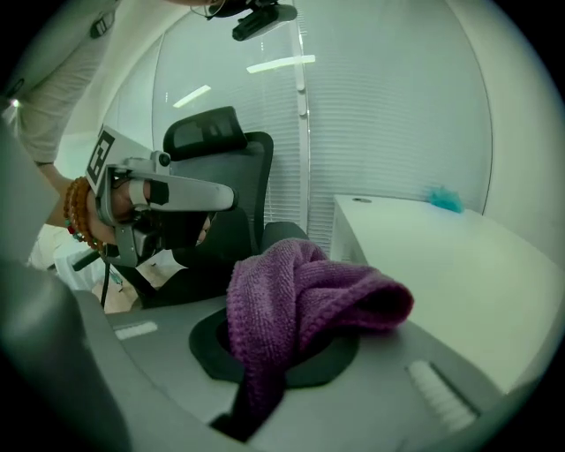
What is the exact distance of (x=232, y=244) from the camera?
50.7cm

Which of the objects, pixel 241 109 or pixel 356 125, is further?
pixel 241 109

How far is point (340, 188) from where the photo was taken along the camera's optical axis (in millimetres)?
534

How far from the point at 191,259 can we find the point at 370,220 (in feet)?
2.105

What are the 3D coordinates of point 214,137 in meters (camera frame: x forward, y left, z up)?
(0.422, 0.245, 0.314)

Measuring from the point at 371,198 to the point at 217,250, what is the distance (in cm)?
64.8

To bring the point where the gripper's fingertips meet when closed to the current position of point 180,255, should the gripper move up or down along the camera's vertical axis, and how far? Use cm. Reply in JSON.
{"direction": "down", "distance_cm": 9.3}

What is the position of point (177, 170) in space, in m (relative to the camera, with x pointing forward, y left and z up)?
(0.458, 0.425, 0.210)

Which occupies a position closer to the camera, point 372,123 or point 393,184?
point 372,123

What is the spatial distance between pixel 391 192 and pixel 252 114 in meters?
0.701

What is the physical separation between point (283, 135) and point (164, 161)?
1.648 feet

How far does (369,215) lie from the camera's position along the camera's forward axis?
29.5 cm

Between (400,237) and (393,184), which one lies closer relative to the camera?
(400,237)

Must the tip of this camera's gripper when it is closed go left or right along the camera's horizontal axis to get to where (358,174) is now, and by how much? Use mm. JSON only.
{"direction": "right", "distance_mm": 337}

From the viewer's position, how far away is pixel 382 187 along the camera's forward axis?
1.557 feet

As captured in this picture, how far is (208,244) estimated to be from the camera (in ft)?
1.620

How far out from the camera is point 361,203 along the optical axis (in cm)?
39.7

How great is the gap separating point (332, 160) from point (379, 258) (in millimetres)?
474

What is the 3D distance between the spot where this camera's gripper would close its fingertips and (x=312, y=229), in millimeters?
544

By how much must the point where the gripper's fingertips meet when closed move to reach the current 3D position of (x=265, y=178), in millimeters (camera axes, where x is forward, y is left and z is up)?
(395, 49, 217)

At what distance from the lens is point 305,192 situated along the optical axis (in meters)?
0.563

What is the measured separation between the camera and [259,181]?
50.2cm

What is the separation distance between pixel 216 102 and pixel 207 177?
44.0 centimetres

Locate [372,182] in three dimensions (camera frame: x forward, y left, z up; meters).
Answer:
(0.484, -0.388, 0.163)

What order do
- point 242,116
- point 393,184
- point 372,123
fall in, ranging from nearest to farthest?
point 372,123 → point 393,184 → point 242,116

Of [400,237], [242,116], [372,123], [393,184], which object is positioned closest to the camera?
[400,237]

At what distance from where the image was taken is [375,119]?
15.31 inches
